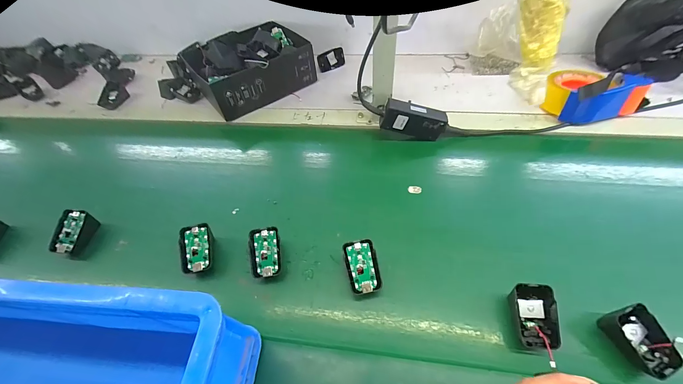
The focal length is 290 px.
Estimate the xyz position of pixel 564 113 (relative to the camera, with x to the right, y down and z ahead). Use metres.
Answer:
(0.412, -0.145, 0.538)

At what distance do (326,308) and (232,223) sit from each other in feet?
0.699

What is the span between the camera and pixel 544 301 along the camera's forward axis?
34.9cm

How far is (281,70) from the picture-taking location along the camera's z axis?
63.4 centimetres

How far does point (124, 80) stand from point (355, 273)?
0.799 meters

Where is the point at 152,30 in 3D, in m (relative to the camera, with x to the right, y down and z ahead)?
(-0.526, -0.448, 0.809)

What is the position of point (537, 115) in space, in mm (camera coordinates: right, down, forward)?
(388, -151, 578)

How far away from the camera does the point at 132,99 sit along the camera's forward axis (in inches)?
28.75

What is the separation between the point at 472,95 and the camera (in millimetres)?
636

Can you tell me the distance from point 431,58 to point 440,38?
0.048 m

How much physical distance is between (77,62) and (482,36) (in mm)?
1118

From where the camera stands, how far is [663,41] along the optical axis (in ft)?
2.095

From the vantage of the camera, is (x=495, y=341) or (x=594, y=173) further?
(x=594, y=173)

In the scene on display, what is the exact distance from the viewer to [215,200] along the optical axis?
497mm

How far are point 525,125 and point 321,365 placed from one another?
545 millimetres

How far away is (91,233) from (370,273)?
1.568 ft

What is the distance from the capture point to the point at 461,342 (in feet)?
1.153

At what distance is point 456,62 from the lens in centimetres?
72.1

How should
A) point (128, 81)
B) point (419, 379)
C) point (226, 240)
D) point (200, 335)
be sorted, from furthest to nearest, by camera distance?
point (128, 81), point (226, 240), point (419, 379), point (200, 335)

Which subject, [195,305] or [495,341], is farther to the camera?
[495,341]

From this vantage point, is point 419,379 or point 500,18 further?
point 500,18

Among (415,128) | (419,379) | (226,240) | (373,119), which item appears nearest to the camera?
(419,379)

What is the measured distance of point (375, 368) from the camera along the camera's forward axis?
0.337 metres
